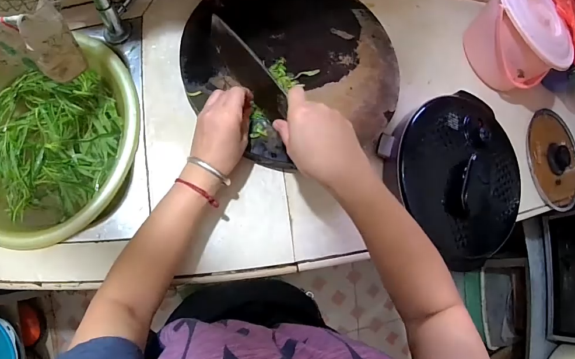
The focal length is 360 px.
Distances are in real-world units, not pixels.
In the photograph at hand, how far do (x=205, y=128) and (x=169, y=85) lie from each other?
14.1cm

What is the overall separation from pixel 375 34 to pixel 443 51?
0.181m

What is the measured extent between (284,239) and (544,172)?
23.18 inches

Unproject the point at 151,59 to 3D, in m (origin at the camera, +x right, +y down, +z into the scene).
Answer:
(-0.209, -0.191, 0.511)

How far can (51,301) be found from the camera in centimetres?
111.4

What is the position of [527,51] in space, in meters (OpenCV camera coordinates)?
(0.448, -0.218, 0.510)

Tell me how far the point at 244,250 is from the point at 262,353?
23.8 centimetres

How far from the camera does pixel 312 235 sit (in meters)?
0.510

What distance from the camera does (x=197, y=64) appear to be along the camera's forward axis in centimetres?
48.9

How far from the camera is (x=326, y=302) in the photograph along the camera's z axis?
1387 mm

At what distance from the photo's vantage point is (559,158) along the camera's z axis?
0.639 metres

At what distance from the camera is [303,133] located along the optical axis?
0.355 meters

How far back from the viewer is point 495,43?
0.529m

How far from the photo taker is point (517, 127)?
763 mm

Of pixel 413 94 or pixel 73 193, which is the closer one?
pixel 73 193

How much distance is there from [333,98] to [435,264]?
0.280 m

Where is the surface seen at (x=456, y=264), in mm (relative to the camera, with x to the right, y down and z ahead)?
(274, 133, 513)

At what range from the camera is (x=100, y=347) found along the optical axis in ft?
0.859

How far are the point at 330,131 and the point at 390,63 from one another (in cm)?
26.3
